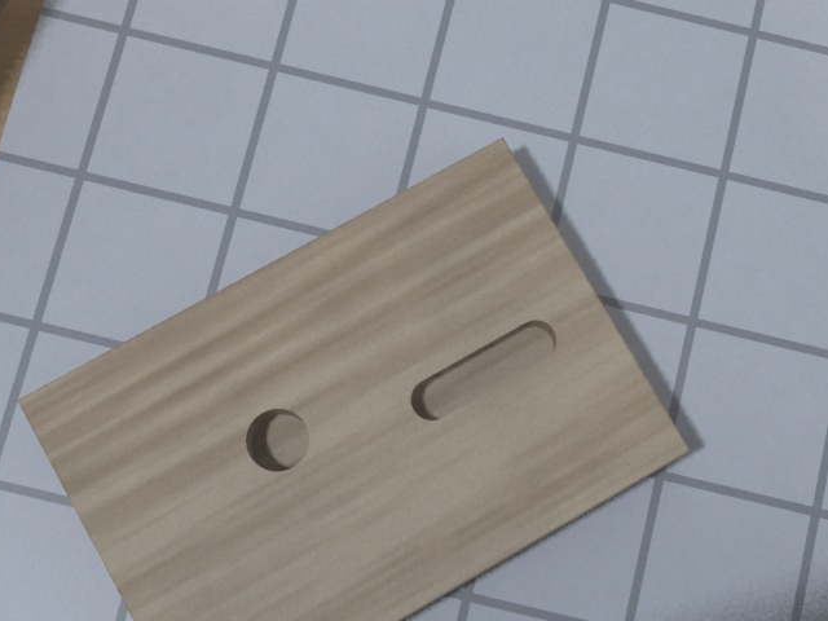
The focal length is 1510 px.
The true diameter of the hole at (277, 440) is 1.5 centimeters.
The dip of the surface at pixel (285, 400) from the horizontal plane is 0 degrees.
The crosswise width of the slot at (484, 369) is 1.0 centimeters.
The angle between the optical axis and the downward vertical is 11 degrees.
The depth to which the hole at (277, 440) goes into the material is 1.2 centimeters.
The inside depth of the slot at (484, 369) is 0.9 centimeters.
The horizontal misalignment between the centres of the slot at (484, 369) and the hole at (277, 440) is 5.3 centimeters.
